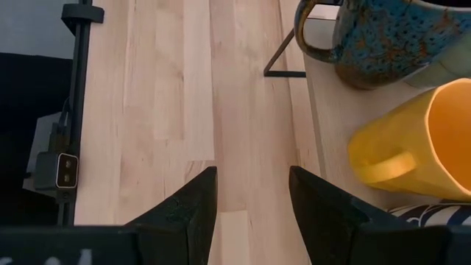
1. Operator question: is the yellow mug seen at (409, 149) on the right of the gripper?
Yes
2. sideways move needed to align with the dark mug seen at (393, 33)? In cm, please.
Right: 11.3 centimeters
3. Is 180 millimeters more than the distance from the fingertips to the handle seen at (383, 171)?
Yes
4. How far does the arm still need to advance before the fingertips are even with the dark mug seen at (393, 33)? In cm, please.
10.4 centimeters
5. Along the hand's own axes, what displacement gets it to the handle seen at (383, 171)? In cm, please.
Right: 9.6 centimeters, down: 3.0 centimeters, forward: 5.4 centimeters
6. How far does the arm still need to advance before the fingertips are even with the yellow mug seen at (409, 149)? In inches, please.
2.4 inches
